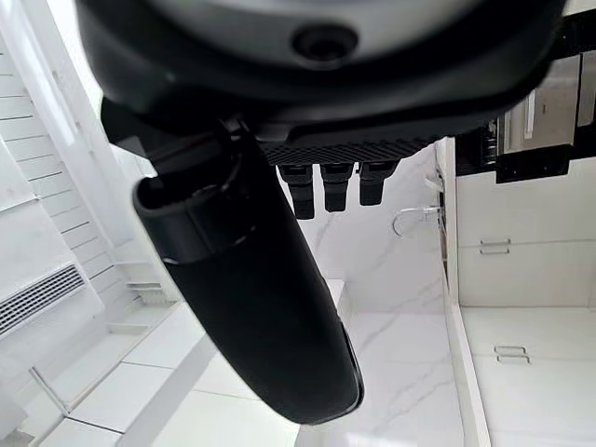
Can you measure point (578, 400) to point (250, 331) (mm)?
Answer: Approx. 1524 mm
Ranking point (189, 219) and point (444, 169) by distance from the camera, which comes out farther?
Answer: Point (444, 169)
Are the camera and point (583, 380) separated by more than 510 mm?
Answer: Yes
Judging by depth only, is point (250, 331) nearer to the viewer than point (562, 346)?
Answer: Yes
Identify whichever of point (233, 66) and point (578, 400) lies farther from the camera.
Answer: Point (578, 400)
